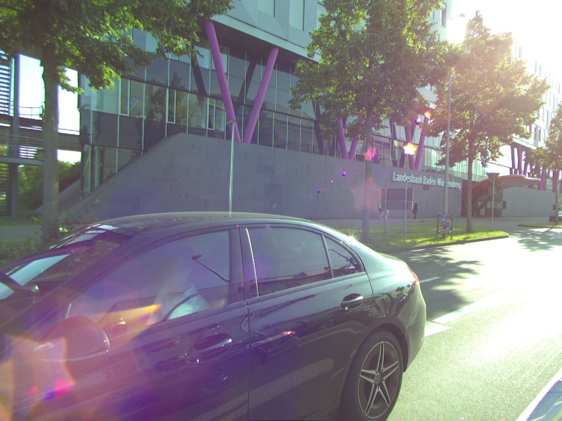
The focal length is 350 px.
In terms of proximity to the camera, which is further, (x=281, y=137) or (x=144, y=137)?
(x=281, y=137)

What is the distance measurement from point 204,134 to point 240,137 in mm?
2461

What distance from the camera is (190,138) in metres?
20.4

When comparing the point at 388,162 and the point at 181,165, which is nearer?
the point at 181,165

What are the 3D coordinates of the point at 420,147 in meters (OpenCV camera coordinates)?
(14.96, -6.49, 36.88)

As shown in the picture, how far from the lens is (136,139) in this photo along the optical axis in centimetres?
2073

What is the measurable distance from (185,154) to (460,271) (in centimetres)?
1606

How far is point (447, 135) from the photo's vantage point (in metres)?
19.7

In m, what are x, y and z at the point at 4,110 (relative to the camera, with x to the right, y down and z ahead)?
(-17.43, -6.08, 22.31)

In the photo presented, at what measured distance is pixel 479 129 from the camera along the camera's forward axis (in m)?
18.2

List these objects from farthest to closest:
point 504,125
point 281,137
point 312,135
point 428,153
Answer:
point 428,153 → point 312,135 → point 281,137 → point 504,125

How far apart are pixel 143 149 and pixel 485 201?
4650 centimetres

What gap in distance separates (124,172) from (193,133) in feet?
18.0

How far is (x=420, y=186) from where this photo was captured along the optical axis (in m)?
36.4

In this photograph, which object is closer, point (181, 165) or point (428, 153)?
point (181, 165)

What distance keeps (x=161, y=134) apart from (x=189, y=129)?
1850 mm

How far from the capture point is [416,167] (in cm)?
3617

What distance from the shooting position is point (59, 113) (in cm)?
747

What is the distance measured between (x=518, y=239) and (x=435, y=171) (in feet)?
73.9

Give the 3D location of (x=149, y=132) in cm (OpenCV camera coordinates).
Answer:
(-792, -453, 2110)

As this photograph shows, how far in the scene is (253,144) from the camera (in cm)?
2306

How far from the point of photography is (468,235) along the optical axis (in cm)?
1694

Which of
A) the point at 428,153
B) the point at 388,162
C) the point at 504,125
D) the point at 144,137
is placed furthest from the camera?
the point at 428,153
